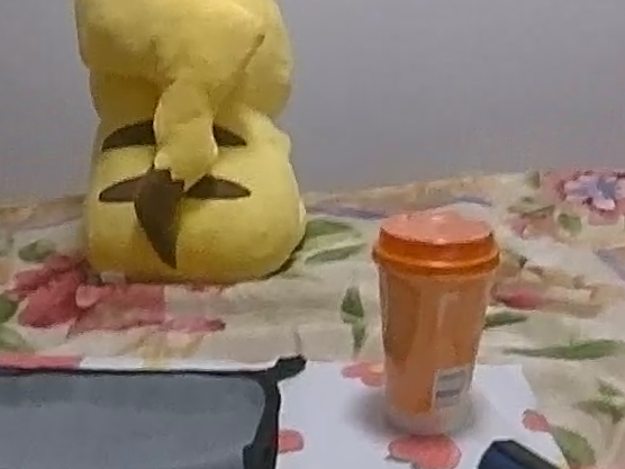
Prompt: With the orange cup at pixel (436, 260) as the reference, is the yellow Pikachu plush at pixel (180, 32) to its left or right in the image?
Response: left

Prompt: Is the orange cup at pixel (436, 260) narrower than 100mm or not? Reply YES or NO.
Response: YES

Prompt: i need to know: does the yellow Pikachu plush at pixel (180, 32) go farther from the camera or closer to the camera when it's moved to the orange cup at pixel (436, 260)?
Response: closer

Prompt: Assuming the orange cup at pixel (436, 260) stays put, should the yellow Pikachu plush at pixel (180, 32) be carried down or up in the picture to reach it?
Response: down

